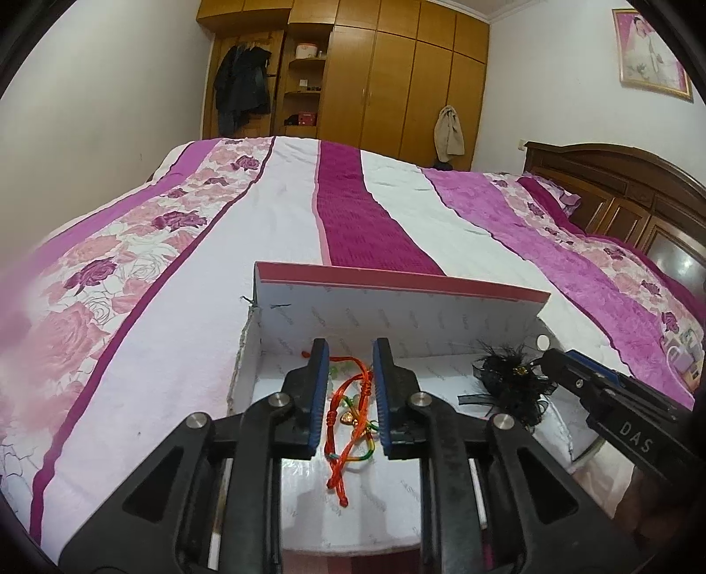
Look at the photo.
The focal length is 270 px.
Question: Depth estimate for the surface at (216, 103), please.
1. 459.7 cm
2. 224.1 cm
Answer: 2

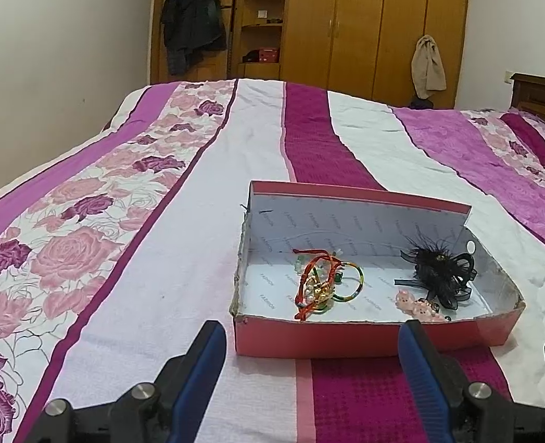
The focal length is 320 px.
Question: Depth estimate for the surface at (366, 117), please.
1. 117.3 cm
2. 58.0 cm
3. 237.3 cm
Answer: 1

